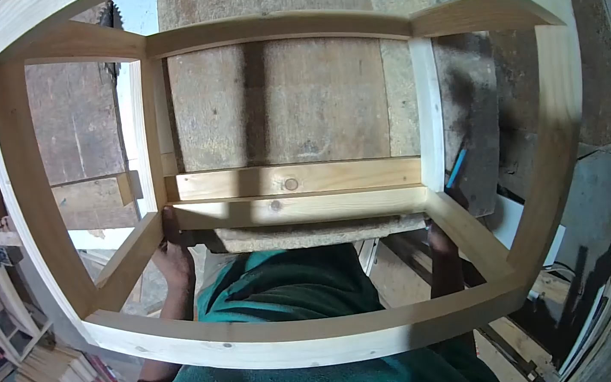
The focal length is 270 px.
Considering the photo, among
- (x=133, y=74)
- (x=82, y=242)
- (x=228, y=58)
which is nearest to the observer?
(x=133, y=74)

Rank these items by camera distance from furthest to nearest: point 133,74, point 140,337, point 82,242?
point 82,242, point 133,74, point 140,337

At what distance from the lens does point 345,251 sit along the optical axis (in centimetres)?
51.4

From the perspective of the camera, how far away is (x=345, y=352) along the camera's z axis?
0.545 feet

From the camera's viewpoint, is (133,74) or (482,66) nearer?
(133,74)

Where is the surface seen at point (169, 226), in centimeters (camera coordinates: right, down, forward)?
(-19.0, 5.2, 33.9)

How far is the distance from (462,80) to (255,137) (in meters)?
0.368

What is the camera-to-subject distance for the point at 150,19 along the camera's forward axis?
291 mm

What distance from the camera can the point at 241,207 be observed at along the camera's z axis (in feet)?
1.174

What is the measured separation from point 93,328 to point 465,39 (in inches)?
24.99

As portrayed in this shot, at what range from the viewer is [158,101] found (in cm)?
33.0

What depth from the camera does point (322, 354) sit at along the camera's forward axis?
164mm

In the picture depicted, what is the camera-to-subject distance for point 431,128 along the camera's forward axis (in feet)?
1.120

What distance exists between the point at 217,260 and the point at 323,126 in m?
0.392

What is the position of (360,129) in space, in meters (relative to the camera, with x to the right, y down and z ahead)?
(0.082, -0.089, 0.382)

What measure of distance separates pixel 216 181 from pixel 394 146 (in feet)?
0.899

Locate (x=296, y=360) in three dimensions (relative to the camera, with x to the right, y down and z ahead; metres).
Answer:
(-0.002, 0.121, 0.164)

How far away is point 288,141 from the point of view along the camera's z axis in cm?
37.6

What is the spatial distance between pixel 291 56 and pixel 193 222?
10.80 inches

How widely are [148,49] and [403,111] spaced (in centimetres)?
39.4

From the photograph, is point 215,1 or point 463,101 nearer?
point 215,1

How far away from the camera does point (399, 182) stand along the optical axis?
1.284 feet

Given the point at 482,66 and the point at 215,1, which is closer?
the point at 215,1
